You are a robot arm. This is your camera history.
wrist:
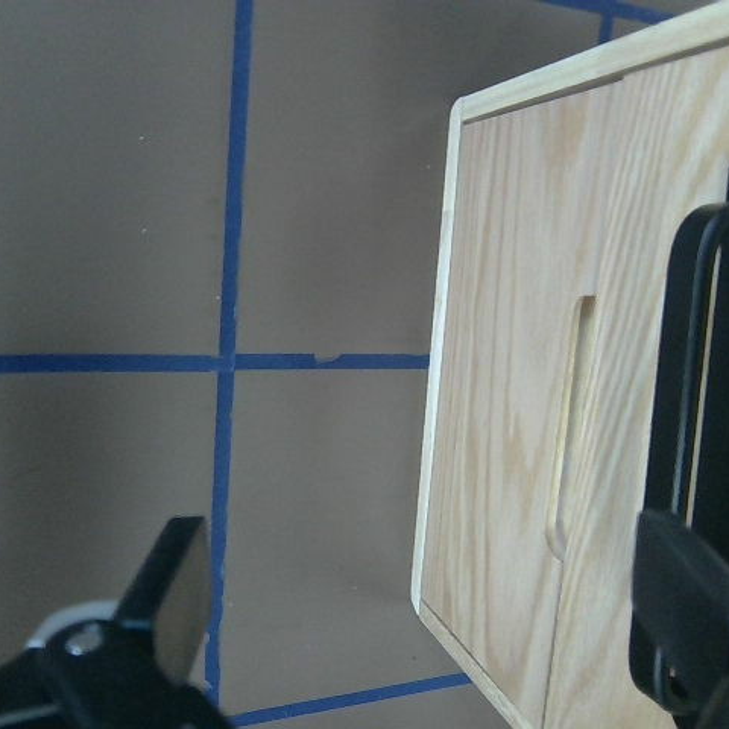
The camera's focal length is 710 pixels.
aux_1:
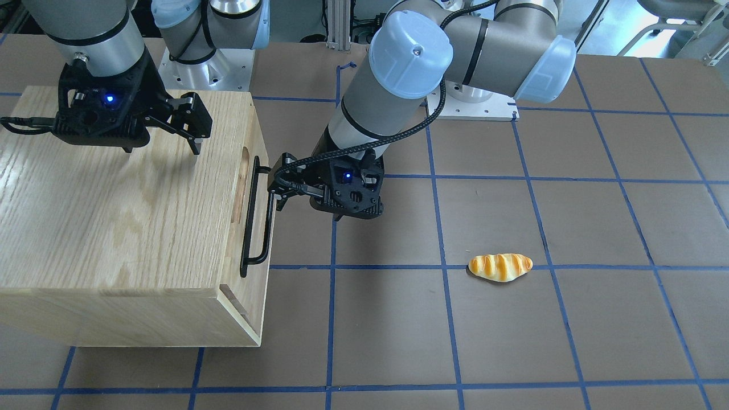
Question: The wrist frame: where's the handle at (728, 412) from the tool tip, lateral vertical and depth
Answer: right: 10.3 cm, then up: 0.7 cm, then forward: 7.7 cm

